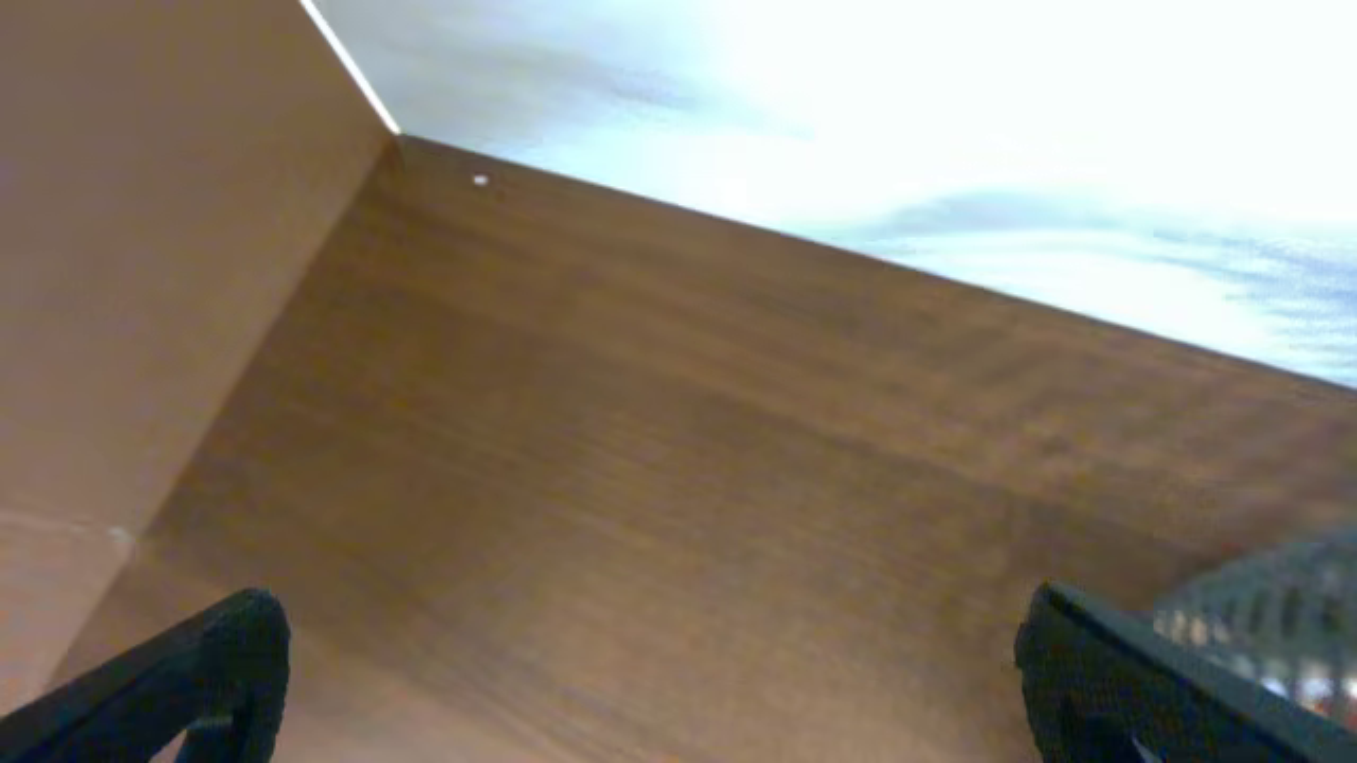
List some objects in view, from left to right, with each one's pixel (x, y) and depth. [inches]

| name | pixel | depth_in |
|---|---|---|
| brown cardboard box | [170, 172] | 19.0 |
| gray mesh basket | [1283, 619] | 10.9 |

